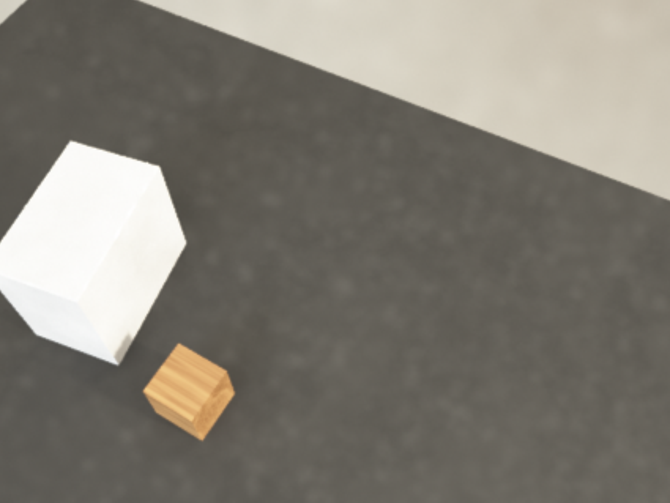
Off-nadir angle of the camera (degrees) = 32
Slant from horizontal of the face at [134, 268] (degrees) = 90
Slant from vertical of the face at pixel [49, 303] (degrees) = 0
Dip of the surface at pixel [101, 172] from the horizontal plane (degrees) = 0
